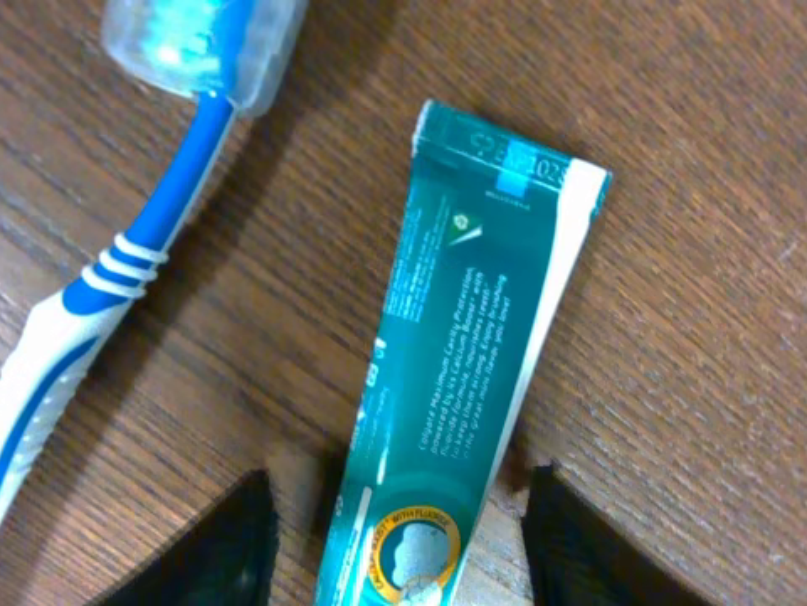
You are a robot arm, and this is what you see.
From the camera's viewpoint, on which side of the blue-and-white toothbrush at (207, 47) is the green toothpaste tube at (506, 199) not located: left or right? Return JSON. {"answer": "left"}
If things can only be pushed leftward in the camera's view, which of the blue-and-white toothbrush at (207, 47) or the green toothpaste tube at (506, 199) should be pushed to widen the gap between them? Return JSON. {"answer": "the blue-and-white toothbrush"}
